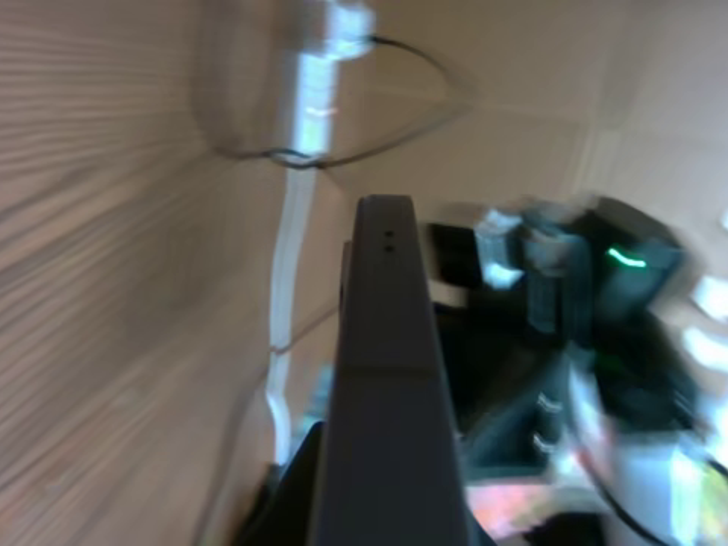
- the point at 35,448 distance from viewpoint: 0.21 m
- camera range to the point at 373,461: 0.07 m
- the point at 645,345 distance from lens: 0.32 m
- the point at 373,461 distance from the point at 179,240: 0.28 m
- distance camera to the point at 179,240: 0.31 m
